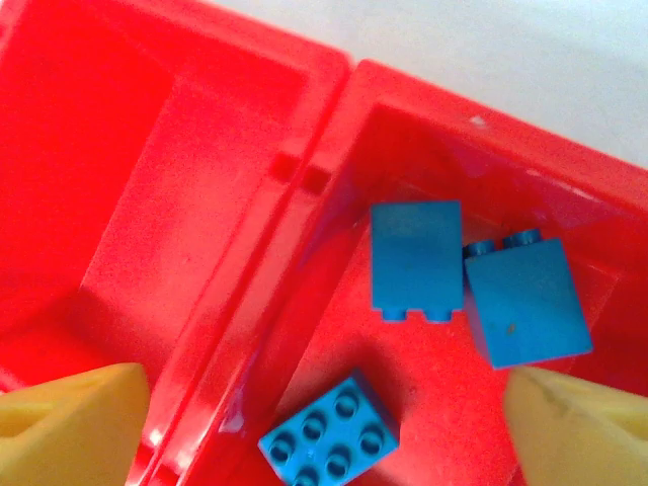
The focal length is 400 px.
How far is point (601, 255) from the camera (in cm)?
14.0
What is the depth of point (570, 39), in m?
0.164
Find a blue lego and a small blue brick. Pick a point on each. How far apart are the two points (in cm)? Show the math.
Blue lego: pixel (417, 272), depth ≈ 13.8 cm
Small blue brick: pixel (522, 306), depth ≈ 13.2 cm
Difference across the image ≈ 3.6 cm
Depth difference = 13.8 − 13.2 = 0.6 cm
Distance = √(difference across the image² + depth difference²) = √(3.6² + 0.6²) = 3.6 cm
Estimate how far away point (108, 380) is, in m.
0.081
